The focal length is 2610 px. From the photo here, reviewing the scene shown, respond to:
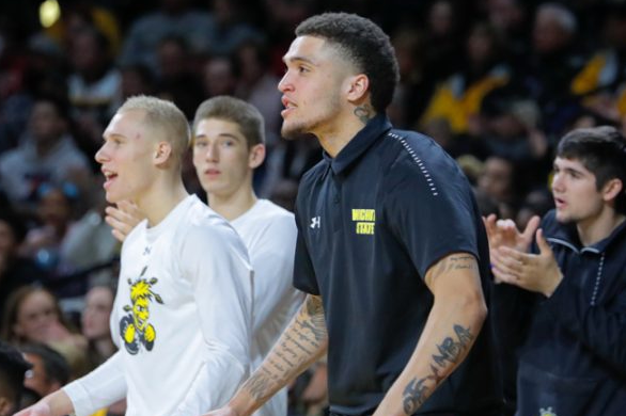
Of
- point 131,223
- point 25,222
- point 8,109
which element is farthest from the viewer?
point 8,109

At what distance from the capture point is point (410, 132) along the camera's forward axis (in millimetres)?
7419

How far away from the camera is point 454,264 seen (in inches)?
257

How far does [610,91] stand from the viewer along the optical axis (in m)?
18.5

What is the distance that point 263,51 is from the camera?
22.8 metres

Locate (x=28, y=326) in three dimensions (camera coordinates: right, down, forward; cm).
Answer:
(-164, 69, 1507)

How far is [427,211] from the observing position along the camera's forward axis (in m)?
6.75

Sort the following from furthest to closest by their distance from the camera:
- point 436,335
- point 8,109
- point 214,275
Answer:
point 8,109 > point 214,275 > point 436,335

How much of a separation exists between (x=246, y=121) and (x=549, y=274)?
6.86 feet

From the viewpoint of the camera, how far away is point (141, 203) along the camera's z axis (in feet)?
30.0

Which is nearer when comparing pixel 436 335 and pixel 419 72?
pixel 436 335

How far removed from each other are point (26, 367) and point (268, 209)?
1298mm

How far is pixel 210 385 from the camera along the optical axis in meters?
8.00

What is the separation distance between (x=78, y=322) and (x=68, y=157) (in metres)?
5.11

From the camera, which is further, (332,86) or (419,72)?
(419,72)

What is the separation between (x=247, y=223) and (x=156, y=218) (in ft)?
4.20

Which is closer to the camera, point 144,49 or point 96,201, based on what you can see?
point 96,201

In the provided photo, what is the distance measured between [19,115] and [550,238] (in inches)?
566

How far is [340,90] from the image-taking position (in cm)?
742

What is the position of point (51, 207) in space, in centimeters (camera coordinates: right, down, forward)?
(-202, 0, 2020)

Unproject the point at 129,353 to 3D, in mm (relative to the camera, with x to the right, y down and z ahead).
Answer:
(-617, 491, 8789)

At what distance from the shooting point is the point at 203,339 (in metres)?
8.37

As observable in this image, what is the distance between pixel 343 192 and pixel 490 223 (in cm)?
189
